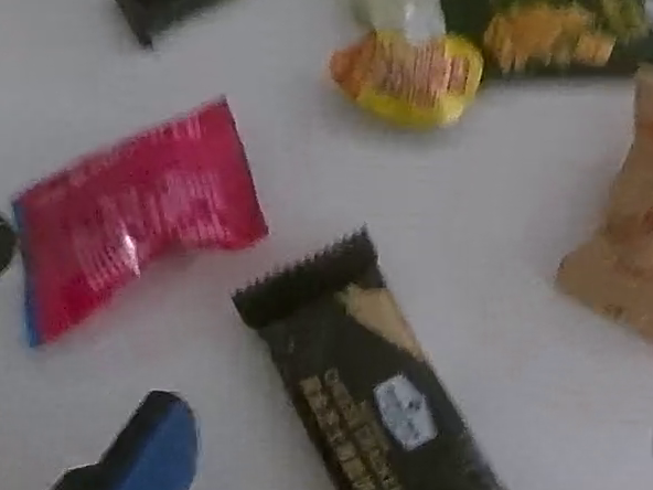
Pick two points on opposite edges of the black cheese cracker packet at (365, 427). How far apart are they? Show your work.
Real span: about 3.4 cm
Edges: (320, 451), (441, 387)
Apparent span = sqrt((441 - 320)^2 + (451 - 387)^2) = 137 px
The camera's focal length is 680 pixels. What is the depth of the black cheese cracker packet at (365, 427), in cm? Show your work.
Distance = focal length * real span / apparent span = 680 * 3.4 / 137 = 16.9 cm
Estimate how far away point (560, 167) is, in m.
0.211
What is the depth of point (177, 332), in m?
0.178
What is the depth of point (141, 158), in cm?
18.7
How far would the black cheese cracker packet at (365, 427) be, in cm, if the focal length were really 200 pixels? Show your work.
Distance = focal length * real span / apparent span = 200 * 3.4 / 137 = 5.0 cm
